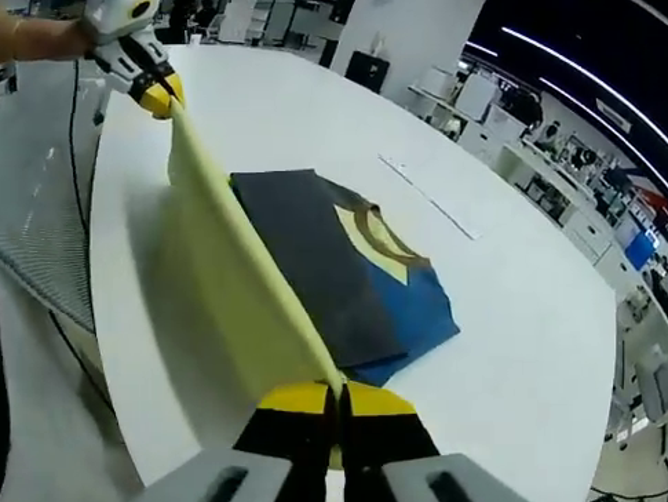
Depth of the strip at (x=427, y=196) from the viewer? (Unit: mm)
566
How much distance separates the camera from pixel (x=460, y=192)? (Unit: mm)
657
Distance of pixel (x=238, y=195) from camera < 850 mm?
yes
